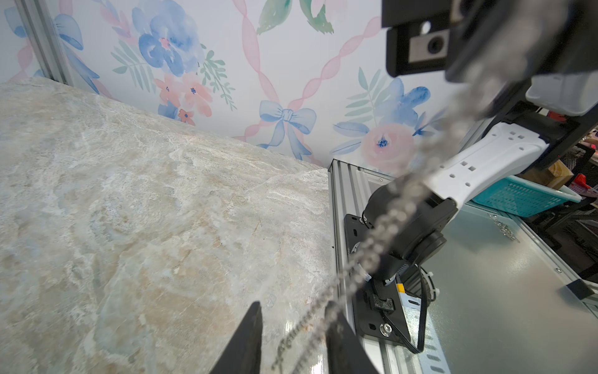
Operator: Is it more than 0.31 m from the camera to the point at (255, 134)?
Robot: Yes
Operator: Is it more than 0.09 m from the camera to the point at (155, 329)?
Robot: Yes
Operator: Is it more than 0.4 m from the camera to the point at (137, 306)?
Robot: No
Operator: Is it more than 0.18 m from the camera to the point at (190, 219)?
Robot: Yes
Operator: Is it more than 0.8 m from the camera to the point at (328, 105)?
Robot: No
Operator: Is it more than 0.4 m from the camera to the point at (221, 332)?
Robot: No
